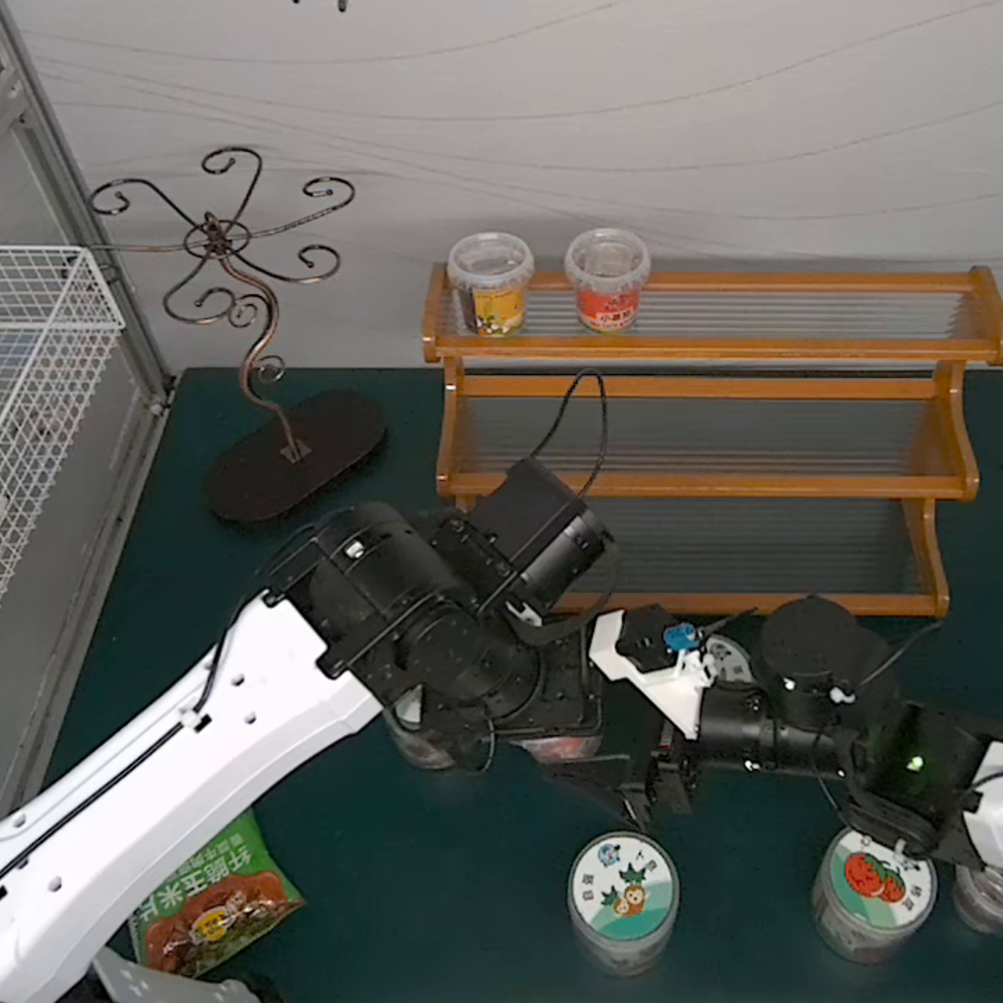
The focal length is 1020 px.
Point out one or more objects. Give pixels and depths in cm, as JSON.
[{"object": "small clear red seed container", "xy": [608, 267], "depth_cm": 83.5}, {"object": "small clear yellow seed container", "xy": [490, 271], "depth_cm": 82.4}, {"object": "black metal jewelry stand", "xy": [255, 480], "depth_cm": 113.0}, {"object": "jar with carrot lid", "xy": [624, 885], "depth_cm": 77.4}]
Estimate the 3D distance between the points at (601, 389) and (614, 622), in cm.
14.1
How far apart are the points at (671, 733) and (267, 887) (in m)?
0.41
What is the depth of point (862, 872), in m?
0.78
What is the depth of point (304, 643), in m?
0.44
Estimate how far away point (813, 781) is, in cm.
60.8
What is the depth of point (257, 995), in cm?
66.4
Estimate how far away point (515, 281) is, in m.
0.82
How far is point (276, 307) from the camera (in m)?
1.00
